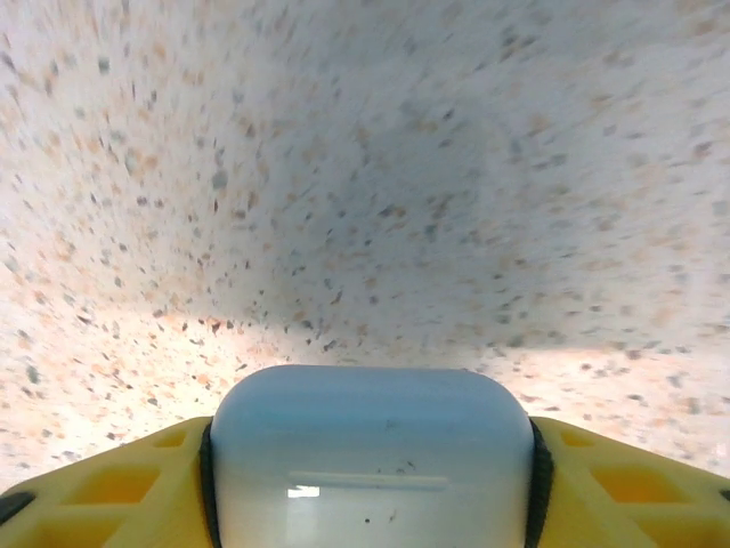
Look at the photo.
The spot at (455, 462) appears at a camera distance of 7.4 cm.
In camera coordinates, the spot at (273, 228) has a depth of 11.4 cm.
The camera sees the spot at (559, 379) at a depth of 11.5 cm.
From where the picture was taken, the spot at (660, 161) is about 10.0 cm away.
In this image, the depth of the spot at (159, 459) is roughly 7.3 cm.
